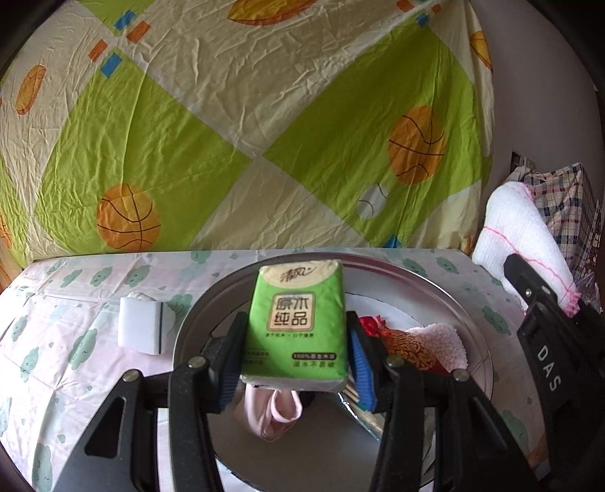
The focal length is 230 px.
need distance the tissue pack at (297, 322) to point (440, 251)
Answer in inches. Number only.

19.4

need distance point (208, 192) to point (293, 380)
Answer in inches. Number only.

13.4

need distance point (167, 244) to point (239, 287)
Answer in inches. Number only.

9.5

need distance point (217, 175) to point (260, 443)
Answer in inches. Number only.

14.0

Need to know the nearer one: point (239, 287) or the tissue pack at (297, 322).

tissue pack at (297, 322)

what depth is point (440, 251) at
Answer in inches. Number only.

18.2

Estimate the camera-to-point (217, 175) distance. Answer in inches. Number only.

13.3

